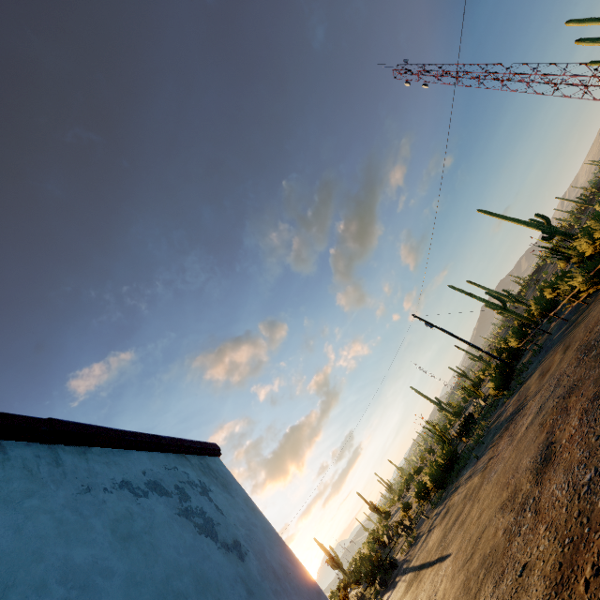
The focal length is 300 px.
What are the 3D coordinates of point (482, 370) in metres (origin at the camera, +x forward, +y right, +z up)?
(64.62, 39.28, -15.25)

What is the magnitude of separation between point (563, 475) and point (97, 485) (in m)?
7.84

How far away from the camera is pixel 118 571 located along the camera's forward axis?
2.33 meters

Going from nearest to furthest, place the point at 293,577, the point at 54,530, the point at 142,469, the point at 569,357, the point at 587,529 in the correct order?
the point at 54,530
the point at 142,469
the point at 293,577
the point at 587,529
the point at 569,357

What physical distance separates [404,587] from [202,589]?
16.9 m

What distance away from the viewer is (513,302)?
129ft

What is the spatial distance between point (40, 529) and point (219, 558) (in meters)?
1.84

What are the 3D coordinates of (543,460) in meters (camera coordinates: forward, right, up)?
(7.33, 5.95, -3.93)

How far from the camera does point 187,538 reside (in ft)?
10.3

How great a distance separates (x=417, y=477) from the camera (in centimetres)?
7162

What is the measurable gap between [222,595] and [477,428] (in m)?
24.9

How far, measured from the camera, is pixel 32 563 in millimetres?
1971

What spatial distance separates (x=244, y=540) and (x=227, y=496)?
0.76 meters

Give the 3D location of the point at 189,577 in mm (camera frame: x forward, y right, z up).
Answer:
(2758, -1013, -2547)

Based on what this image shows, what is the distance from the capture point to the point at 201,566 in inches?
116

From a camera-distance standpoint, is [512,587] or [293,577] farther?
[512,587]

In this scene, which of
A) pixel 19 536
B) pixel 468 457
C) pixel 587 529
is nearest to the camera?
pixel 19 536

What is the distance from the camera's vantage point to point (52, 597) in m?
1.89

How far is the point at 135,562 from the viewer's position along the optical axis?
2496mm

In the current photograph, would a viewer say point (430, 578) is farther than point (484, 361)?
No

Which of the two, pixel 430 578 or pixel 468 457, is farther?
pixel 468 457

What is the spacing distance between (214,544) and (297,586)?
1345 millimetres

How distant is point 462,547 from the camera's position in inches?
363
